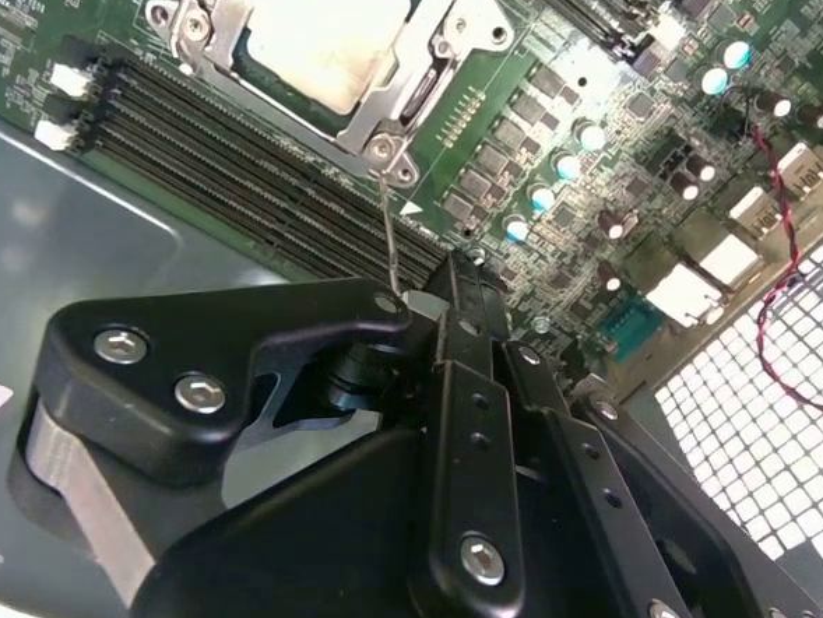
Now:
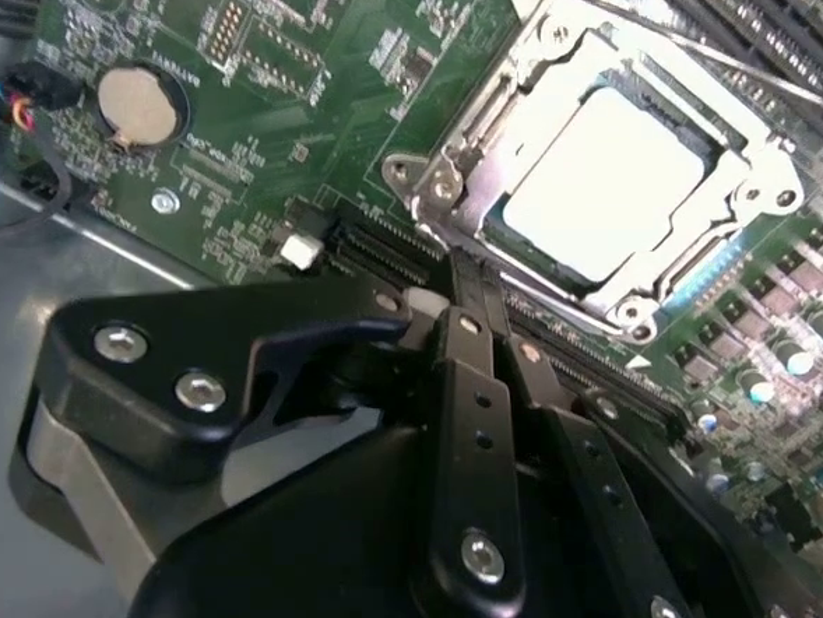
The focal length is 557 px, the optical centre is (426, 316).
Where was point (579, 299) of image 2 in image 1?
[334, 137]
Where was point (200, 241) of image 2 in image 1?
[3, 90]
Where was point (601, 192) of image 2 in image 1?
[326, 25]
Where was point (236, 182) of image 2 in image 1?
[23, 28]
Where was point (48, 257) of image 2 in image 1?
out of view
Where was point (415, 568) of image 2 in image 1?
on the gripper
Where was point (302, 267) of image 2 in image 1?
[76, 98]
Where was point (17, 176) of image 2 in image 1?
out of view
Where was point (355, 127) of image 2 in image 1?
out of view
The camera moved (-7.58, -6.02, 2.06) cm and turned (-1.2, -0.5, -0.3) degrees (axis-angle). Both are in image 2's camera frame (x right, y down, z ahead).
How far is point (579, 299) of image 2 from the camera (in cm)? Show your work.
In image 1: (334, 137)
Lens distortion: small
Corrected for the turn = (334, 137) rotated by (1.2, 0.5, 0.3) degrees = (339, 124)
Disparity in x = 339 - 579 = -240 px
Pixels from centre = 339 - 426 = -87 px
Depth = (focal length * move right - pixels from centre * move ahead) / disparity = (557 * (-7.58) - (-87) * 2.06) / (-240) = (-4222.06 - (-179.22)) / (-240) = -4042.84 / (-240) = 16.8 cm
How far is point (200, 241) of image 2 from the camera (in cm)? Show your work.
In image 1: (3, 90)
Lens distortion: small
Corrected for the turn = (3, 90) rotated by (1.2, 0.5, 0.3) degrees = (8, 76)
Disparity in x = 8 - 200 = -192 px
Pixels from centre = 8 - 426 = -418 px
Depth = (focal length * move right - pixels from centre * move ahead) / disparity = (557 * (-7.58) - (-418) * 2.06) / (-192) = (-4222.06 - (-861.08)) / (-192) = -3360.98 / (-192) = 17.5 cm
